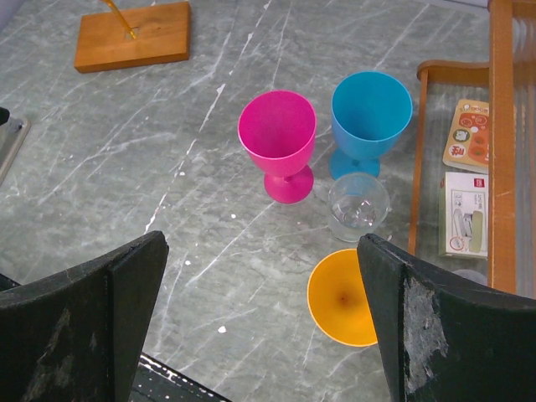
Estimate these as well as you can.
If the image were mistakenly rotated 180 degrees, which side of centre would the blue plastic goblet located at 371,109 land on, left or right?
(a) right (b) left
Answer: b
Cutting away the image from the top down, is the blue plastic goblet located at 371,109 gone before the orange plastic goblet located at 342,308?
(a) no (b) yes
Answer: b
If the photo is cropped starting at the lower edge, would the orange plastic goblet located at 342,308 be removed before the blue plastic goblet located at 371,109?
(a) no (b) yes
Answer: b
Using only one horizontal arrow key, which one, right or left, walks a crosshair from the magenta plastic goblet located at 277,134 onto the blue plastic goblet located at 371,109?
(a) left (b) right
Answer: b
